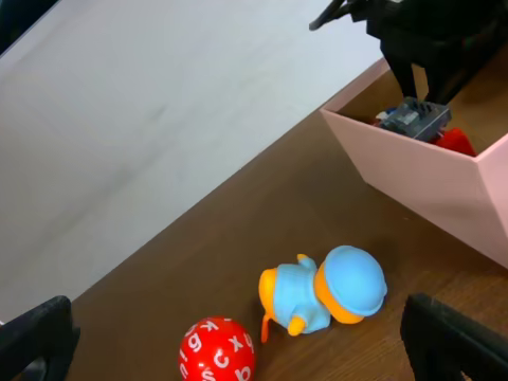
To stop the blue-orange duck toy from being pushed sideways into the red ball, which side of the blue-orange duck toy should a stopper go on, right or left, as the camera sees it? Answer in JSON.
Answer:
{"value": "left"}
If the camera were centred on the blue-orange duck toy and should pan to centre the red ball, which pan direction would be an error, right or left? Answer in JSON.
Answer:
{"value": "right"}
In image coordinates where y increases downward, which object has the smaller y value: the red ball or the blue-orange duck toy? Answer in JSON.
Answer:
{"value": "the blue-orange duck toy"}
